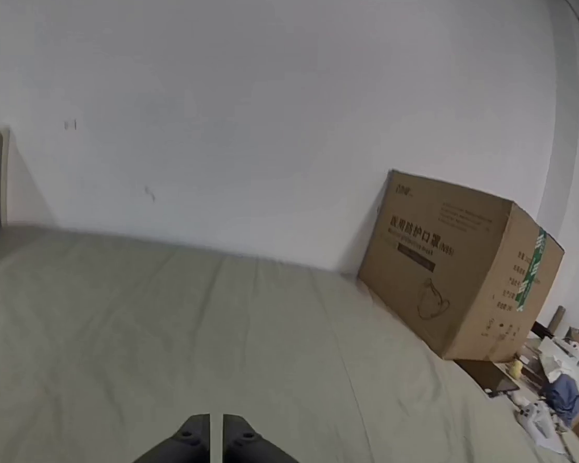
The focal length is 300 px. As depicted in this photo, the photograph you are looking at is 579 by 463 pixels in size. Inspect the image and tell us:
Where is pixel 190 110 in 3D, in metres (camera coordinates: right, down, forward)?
(-0.319, -0.435, 0.950)

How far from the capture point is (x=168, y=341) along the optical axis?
47.1 centimetres

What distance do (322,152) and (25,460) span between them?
3.917 feet

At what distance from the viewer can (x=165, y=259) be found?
33.01 inches

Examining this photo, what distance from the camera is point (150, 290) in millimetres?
628

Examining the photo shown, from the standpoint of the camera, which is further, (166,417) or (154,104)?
(154,104)

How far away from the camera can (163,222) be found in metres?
1.018

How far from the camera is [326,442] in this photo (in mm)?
359

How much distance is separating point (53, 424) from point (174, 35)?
1.140m

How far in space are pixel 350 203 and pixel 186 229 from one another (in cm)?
66.7

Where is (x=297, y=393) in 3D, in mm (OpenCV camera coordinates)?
(24, 268, 448)

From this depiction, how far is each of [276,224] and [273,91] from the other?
1.645ft

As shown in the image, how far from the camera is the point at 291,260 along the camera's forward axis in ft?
4.010

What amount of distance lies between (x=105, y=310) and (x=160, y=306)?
0.401 feet

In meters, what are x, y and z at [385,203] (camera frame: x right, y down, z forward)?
(0.415, -0.128, 1.265)

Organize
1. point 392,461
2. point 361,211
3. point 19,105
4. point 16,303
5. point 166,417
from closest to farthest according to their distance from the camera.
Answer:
point 166,417, point 392,461, point 16,303, point 19,105, point 361,211

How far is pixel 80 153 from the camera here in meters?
0.854

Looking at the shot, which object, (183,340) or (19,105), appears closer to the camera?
(183,340)

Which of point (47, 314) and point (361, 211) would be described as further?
point (361, 211)

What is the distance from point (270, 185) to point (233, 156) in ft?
0.572

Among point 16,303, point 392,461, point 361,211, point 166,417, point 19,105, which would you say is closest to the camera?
point 166,417

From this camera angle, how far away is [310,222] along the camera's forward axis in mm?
1200

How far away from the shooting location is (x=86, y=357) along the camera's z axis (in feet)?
1.151
